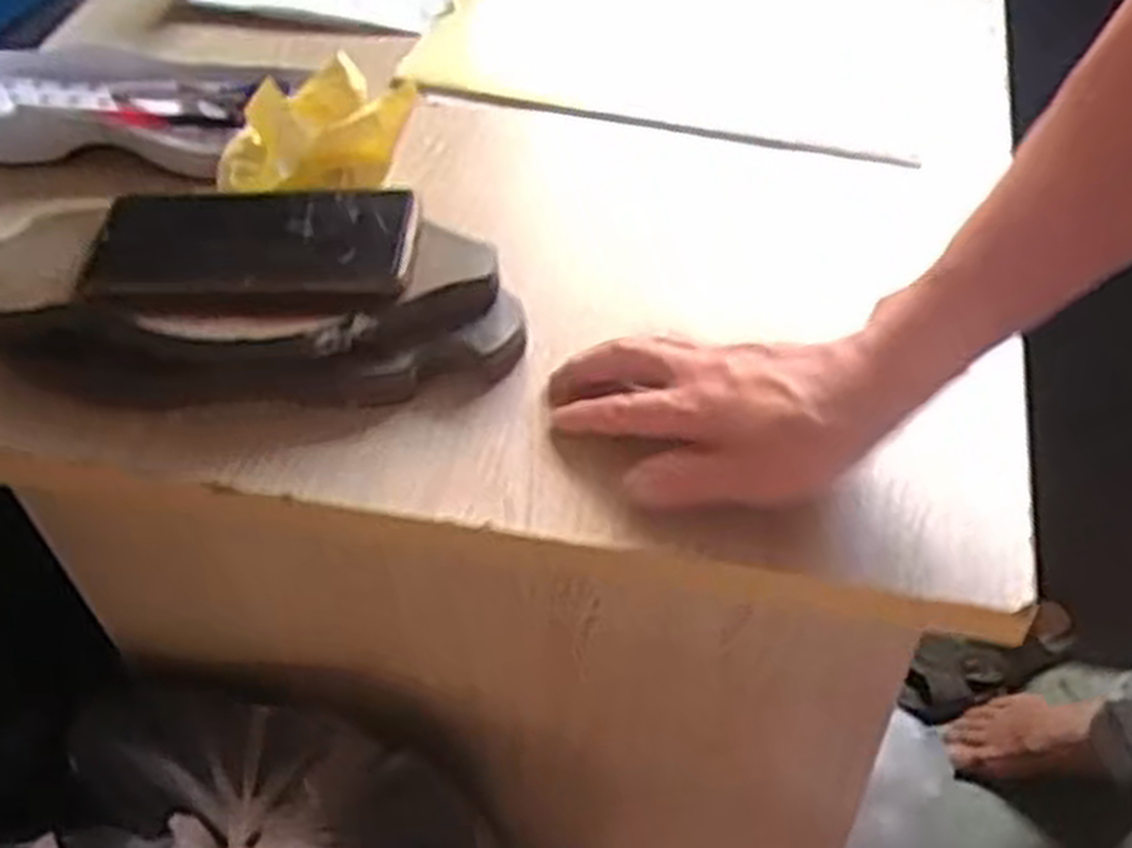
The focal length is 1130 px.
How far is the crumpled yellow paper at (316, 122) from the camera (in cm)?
65.3
